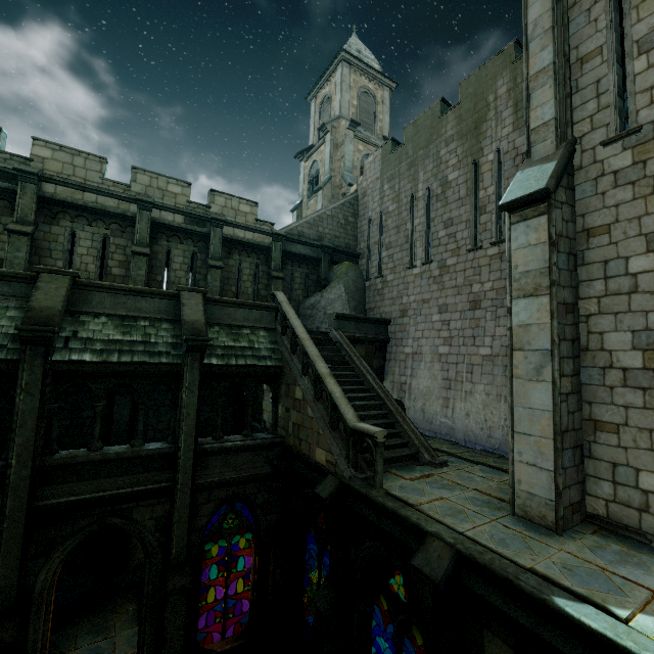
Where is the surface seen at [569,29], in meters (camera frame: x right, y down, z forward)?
(5.22, -6.41, 7.04)

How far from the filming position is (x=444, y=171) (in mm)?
13992

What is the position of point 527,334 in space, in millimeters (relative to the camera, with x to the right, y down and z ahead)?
(3831, 146, 6238)

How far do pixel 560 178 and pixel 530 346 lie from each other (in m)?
3.31

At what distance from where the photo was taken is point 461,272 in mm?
12719

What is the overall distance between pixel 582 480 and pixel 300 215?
82.6 feet

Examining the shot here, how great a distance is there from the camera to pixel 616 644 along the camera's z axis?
345 centimetres

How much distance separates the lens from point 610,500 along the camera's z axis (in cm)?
581

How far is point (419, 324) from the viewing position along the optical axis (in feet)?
46.0

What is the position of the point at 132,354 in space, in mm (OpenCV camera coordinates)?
(-5428, 755, 9117)

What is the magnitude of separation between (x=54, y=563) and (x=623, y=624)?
1097 cm

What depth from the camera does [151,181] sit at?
13.3 m

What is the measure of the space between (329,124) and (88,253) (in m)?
19.2

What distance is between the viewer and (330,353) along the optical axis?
41.8ft

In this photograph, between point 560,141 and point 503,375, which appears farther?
point 503,375

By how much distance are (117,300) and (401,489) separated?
953cm

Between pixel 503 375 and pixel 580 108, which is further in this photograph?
pixel 503 375

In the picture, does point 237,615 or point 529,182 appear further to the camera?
point 237,615

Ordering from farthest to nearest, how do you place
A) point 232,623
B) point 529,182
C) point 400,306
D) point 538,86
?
point 400,306, point 232,623, point 538,86, point 529,182

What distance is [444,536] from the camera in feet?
17.6

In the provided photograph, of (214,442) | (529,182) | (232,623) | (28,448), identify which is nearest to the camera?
(529,182)

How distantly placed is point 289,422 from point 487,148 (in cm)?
1231

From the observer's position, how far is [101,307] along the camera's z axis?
9719 millimetres
